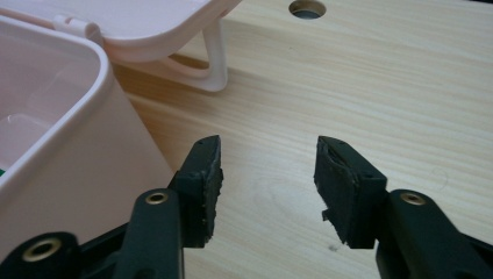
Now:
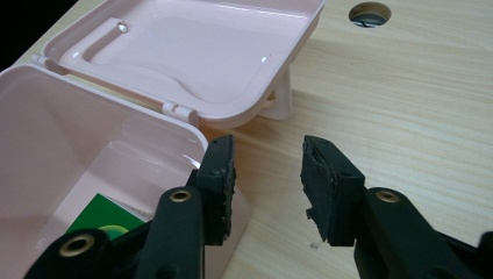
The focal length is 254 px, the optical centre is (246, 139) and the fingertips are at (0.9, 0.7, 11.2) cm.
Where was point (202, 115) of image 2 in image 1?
[107, 36]
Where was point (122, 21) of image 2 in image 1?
out of view
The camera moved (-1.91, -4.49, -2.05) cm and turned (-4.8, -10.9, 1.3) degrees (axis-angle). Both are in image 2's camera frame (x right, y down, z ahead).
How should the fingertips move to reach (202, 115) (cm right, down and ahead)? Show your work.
In image 1: (107, 36)
Lens distortion: small
Corrected for the turn = (107, 36) rotated by (4.8, 10.9, -1.3) degrees = (158, 23)
Parallax in y = 23 - 115 = -92 px
Pixels from centre = 23 - 139 = -116 px
Depth = (focal length · move down - pixels from centre · move ahead) / parallax = (254 · (-4.49) - (-116) · (-2.05)) / (-92) = (-1140.46 - 237.8) / (-92) = -1378.26 / (-92) = 15.0 cm
Right of the camera = (x - centre x) · depth / focal length = (202 - 246) · 15.0 / 254 = -2.6 cm
Down from the camera = (y - centre y) · depth / focal length = (115 - 139) · 15.0 / 254 = -1.4 cm
Offset = (right, down, depth) - fingertips = (-2.6, -1.4, 15.0) - (0.9, 0.7, 11.2) = (-3.5, -2.1, 3.8) cm
Would the fingertips close on that exact spot? no
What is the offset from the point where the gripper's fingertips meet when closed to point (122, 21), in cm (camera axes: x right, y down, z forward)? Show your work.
In image 1: out of view, so can't triangulate
Estimated depth ≈ 25.8 cm
Right of the camera ≈ -12.7 cm
Down from the camera ≈ -12.1 cm
Offset = (right, down, depth) - fingertips = (-12.7, -12.1, 25.8) - (0.9, 0.7, 11.2) = (-13.6, -12.8, 14.6) cm
Would the fingertips close on that exact spot? no
